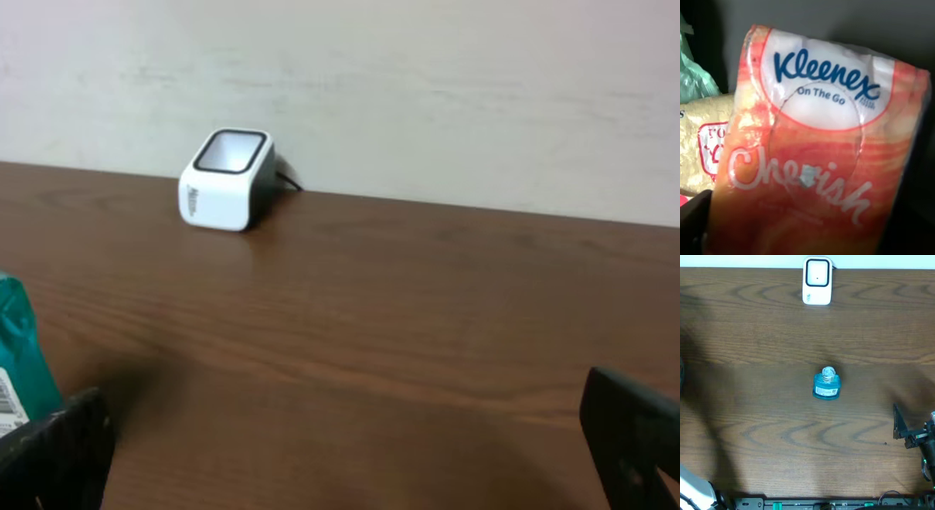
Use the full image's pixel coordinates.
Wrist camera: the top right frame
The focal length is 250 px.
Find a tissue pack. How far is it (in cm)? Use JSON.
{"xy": [815, 148], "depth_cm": 6.5}
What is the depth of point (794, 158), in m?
0.066
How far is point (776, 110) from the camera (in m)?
0.065
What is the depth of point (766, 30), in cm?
6.8
